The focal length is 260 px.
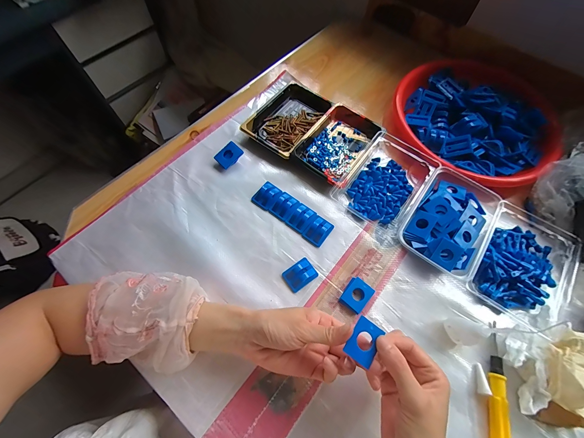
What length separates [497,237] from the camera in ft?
1.313

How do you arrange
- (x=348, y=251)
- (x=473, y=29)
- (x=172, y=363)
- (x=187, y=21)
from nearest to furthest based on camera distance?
(x=172, y=363), (x=348, y=251), (x=473, y=29), (x=187, y=21)

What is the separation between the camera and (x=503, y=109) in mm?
470

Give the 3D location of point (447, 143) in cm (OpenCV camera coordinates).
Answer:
(28.0, -13.7, 46.4)

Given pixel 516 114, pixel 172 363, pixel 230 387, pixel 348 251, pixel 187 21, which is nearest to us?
pixel 172 363

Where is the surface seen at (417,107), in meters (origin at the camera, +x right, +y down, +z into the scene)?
(0.245, -0.218, 0.503)

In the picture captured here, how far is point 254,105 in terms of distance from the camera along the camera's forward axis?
1.702 feet

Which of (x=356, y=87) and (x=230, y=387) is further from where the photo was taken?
(x=356, y=87)

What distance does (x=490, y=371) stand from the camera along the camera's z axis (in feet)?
1.084

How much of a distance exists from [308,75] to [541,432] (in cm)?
68.5

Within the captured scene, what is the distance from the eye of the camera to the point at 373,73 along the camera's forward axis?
577 millimetres

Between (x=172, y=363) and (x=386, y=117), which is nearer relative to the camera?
(x=172, y=363)

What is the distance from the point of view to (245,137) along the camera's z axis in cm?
48.6

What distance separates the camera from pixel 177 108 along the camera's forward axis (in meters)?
1.088

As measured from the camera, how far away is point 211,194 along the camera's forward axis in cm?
43.2

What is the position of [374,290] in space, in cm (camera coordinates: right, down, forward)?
(11.6, 10.1, 36.3)

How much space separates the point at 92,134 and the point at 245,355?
4.624 ft

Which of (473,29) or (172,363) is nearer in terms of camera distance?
(172,363)

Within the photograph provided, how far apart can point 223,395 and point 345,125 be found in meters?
0.480

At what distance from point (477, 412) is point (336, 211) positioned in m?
0.311

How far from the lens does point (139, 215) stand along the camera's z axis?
40.2 centimetres

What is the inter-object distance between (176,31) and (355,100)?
851 mm

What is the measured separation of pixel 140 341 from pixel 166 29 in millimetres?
1137
